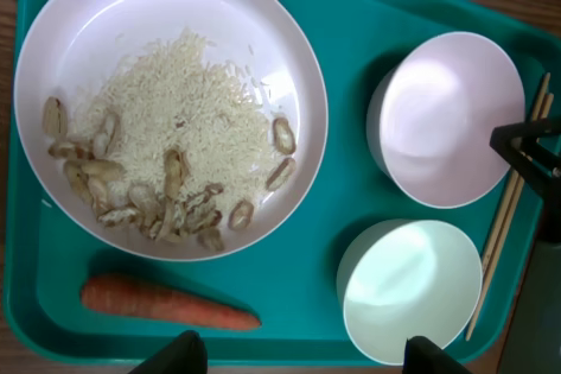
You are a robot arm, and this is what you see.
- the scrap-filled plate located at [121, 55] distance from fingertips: 22.1 centimetres
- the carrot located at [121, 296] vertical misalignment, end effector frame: down: 8.5 centimetres
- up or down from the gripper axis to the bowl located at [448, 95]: up
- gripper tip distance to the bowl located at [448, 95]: 26.4 centimetres
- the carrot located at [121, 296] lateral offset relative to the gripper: left: 11.9 centimetres
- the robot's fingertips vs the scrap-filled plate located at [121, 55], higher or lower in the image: lower
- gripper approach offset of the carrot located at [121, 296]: 12.9 centimetres
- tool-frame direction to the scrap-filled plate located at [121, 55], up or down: up
